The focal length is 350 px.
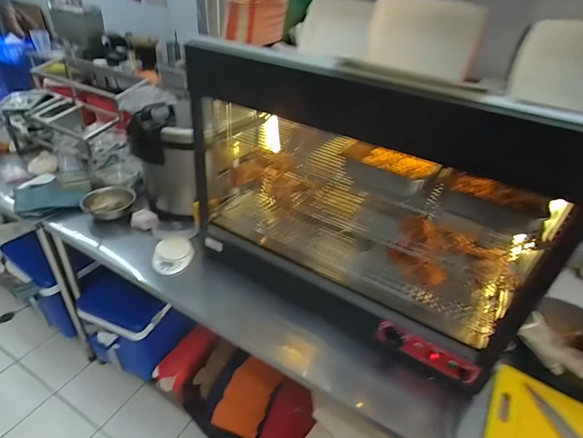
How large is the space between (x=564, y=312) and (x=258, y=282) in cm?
84.6

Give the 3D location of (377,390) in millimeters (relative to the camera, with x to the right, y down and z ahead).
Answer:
(223, 442, 901)

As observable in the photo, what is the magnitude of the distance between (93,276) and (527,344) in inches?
58.18

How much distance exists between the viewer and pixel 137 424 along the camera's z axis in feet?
4.91

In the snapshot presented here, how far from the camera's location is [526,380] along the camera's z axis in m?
0.86

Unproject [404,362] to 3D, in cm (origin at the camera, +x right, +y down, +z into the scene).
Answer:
(28.6, 36.3, 88.4)

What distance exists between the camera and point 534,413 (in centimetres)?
80.2

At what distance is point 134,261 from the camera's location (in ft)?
4.21

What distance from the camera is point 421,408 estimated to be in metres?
0.87

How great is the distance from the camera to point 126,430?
147.4 cm

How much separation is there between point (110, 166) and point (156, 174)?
0.37 meters

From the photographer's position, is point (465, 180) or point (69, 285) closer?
point (465, 180)

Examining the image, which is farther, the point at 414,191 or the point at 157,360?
the point at 157,360

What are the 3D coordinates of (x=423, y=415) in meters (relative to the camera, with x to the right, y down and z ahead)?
(0.329, 0.487, 0.869)

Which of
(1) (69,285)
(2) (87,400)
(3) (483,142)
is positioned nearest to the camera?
(3) (483,142)

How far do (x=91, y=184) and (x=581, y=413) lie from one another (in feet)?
5.65

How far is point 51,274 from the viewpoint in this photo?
141.1cm

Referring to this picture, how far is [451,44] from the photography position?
0.73m

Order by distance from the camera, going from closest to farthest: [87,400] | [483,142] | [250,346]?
[483,142] → [250,346] → [87,400]

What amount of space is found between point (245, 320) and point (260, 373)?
43.1 centimetres

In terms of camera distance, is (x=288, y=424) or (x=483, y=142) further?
(x=288, y=424)

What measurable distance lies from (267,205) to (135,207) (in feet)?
1.80

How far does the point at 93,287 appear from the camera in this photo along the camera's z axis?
4.445 feet
